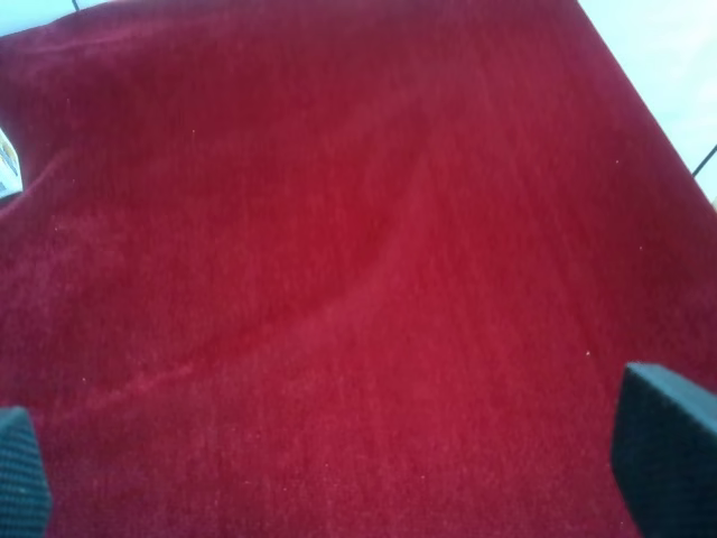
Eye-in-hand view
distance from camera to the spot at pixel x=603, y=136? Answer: 0.505 m
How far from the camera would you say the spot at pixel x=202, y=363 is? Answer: 0.420 m
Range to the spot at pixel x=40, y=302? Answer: 0.454 m
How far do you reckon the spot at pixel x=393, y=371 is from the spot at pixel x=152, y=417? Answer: 0.143 m
